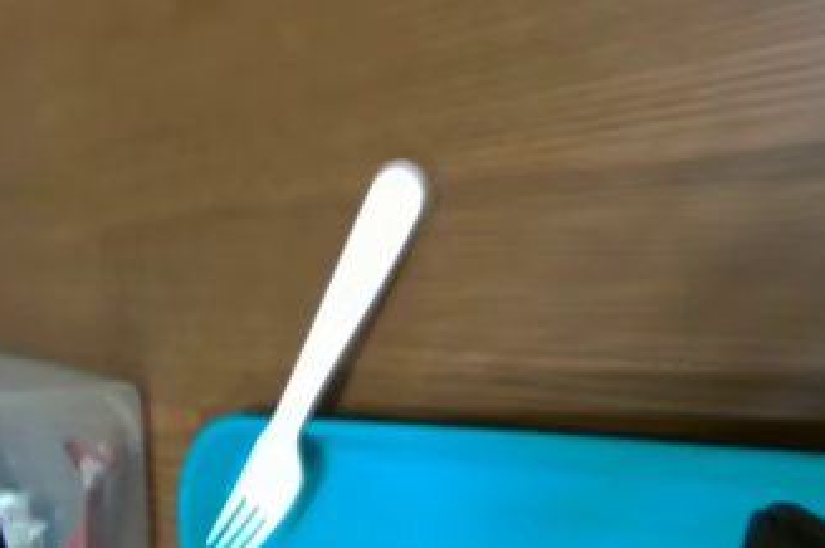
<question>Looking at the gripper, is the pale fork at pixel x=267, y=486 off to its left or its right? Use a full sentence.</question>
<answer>Relative to the end effector, the pale fork at pixel x=267, y=486 falls on the left.</answer>
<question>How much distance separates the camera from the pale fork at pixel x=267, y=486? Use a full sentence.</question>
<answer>From the look of it, the pale fork at pixel x=267, y=486 is 300 mm from the camera.</answer>
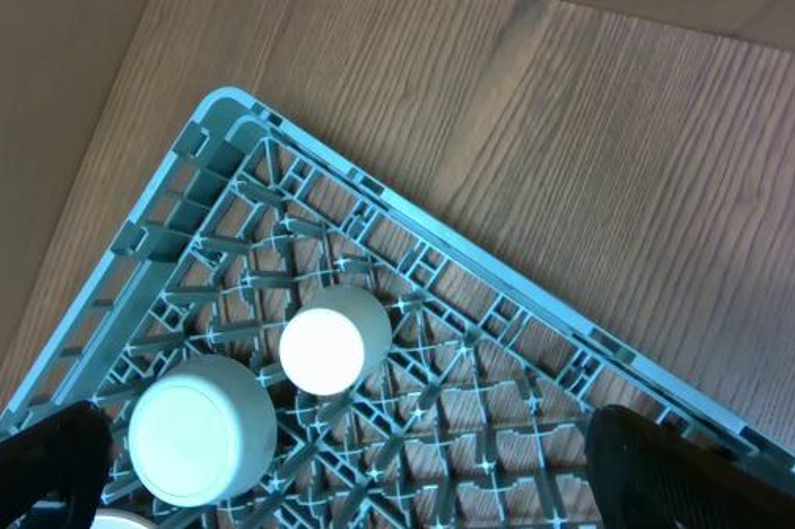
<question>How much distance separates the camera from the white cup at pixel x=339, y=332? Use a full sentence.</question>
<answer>From the look of it, the white cup at pixel x=339, y=332 is 331 mm from the camera.</answer>
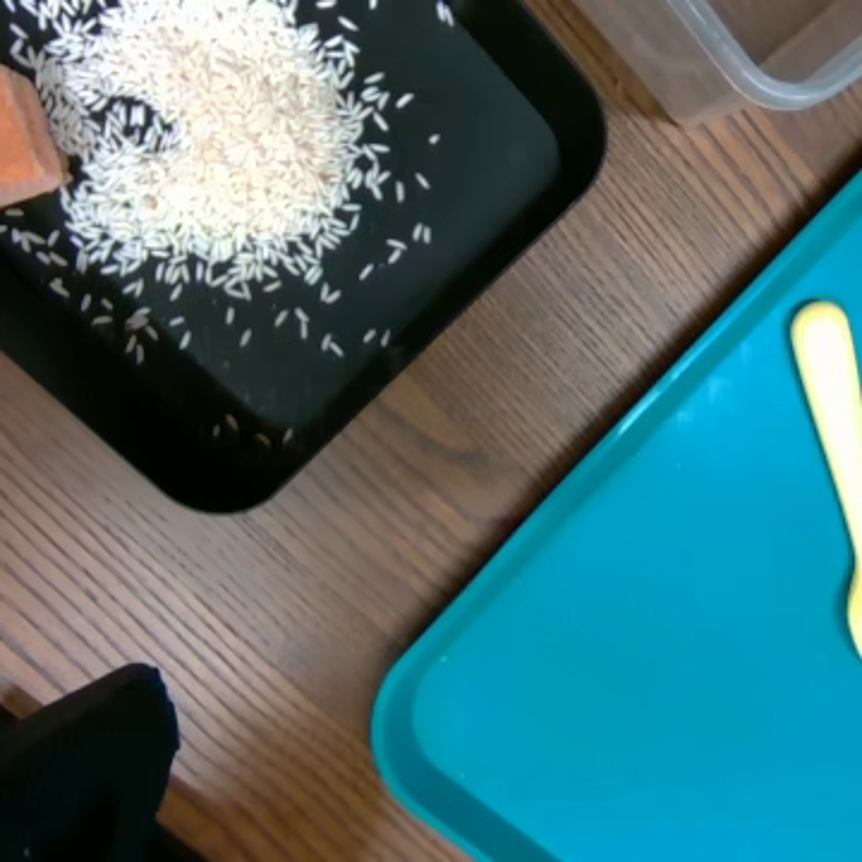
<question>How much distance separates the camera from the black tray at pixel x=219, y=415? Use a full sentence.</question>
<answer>From the look of it, the black tray at pixel x=219, y=415 is 282 mm from the camera.</answer>
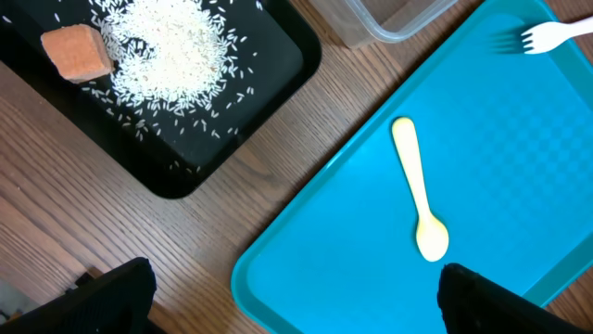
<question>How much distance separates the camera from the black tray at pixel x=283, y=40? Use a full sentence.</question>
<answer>From the look of it, the black tray at pixel x=283, y=40 is 271 mm from the camera.</answer>
